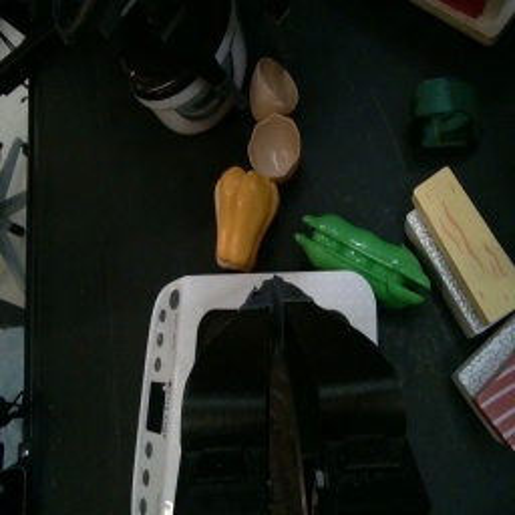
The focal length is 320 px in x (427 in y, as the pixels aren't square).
Input: If the image were rotated 180 degrees in its own plane, which side of the green pea pod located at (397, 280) would the yellow pepper located at (246, 202) be on, right or left?
Output: right
Input: Suppose a tracker confused the two and placed the green pea pod at the yellow pepper located at (246, 202)'s location. In the image, is its error toward the left or right?
Output: left
Input: To get rid of the part of the white scale located at (180, 308) with a single half-width crop, which side should I cut away, right or left?
Output: left
Input: Compared with the green pea pod, does the yellow pepper located at (246, 202) have more room between it and the photo's top edge?
Output: no
